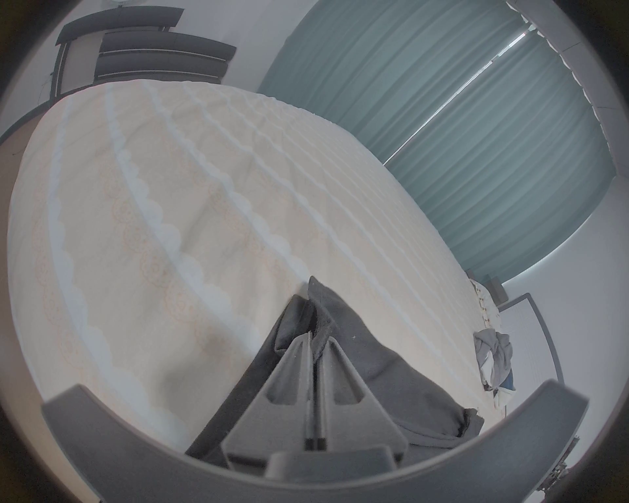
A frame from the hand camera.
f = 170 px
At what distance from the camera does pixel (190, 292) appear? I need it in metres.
It's 0.09 metres away.
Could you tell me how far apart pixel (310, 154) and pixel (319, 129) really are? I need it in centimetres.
~32 centimetres
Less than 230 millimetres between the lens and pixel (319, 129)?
nope
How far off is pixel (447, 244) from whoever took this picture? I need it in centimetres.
I'd say 134 centimetres.
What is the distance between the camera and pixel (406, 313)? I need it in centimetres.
The depth is 23 centimetres.
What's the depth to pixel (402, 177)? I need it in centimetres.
Estimated at 129 centimetres.
